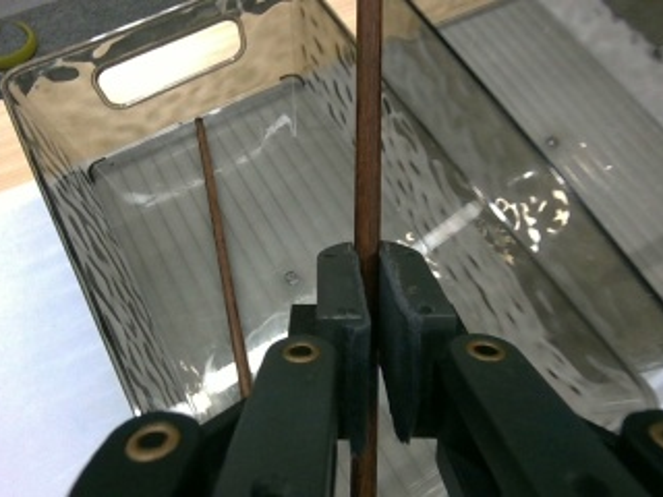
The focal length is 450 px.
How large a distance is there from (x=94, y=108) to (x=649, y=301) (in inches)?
11.12

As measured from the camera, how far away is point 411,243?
25.3 centimetres

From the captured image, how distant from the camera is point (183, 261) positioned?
248mm

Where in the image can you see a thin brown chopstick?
(369, 125)

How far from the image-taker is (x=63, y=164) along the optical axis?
230 millimetres

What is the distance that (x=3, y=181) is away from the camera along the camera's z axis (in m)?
0.288

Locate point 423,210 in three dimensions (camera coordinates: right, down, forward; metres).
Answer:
(0.048, -0.020, 0.233)

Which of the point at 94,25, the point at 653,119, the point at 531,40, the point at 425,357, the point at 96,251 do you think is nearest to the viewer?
the point at 425,357

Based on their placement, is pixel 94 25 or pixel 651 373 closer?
pixel 651 373

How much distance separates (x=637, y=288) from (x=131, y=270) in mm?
239

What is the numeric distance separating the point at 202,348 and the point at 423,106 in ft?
0.594

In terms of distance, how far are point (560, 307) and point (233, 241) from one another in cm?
16.7

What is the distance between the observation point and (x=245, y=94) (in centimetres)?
29.4

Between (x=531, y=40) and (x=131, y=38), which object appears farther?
(x=531, y=40)

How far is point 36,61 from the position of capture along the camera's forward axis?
8.37 inches

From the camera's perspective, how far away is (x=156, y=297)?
240mm

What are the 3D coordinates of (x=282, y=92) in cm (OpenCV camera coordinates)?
(-3.2, -10.4, 29.6)

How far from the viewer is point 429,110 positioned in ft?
0.832
